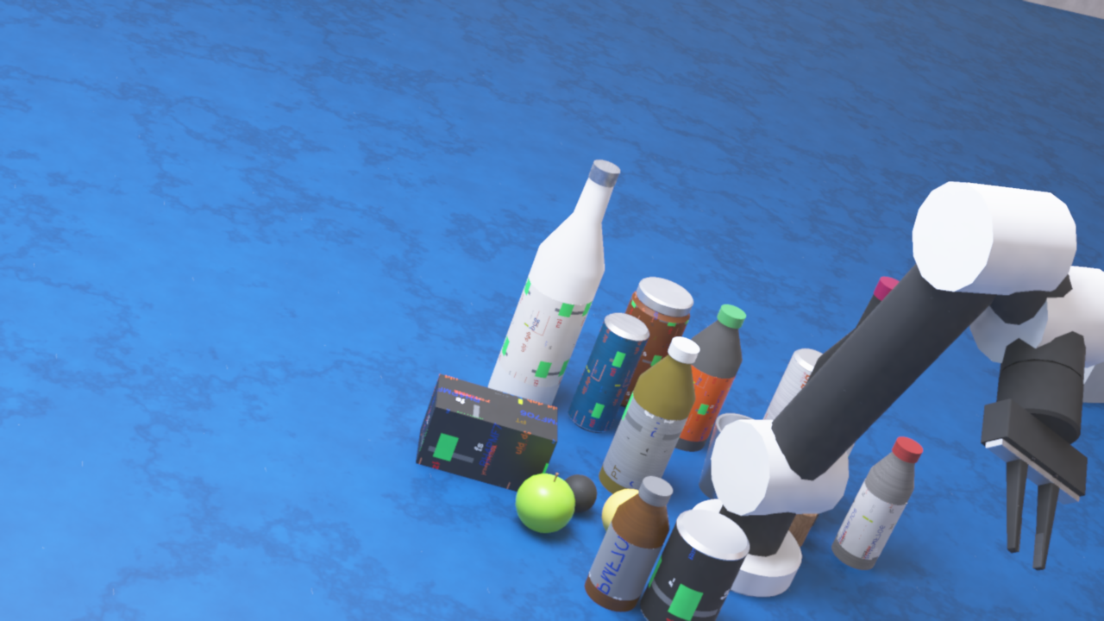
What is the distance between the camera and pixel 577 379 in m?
1.951

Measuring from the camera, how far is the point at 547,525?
1.627 m

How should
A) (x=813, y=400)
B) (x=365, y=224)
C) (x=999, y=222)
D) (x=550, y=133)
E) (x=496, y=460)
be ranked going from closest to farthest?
1. (x=999, y=222)
2. (x=813, y=400)
3. (x=496, y=460)
4. (x=365, y=224)
5. (x=550, y=133)

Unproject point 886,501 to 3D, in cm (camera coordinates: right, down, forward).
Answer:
(35.9, 20.5, 175.0)

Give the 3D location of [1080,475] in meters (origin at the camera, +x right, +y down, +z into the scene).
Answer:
(0.471, 0.147, 1.455)

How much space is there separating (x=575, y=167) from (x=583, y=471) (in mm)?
851

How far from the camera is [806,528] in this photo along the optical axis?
5.823 feet

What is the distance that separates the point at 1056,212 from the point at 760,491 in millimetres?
402

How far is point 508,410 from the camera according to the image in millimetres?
1692

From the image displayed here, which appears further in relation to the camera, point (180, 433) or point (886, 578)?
point (886, 578)

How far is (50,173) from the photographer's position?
6.440ft

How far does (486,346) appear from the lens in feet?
6.396

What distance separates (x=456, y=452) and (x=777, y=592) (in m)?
0.362

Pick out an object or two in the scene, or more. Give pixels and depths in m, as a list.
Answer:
- ball (582, 492): 1.681 m

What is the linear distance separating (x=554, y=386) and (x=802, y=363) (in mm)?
291

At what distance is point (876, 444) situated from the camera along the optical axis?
6.764 ft

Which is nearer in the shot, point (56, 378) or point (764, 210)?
point (56, 378)

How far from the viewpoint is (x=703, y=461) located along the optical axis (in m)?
1.882
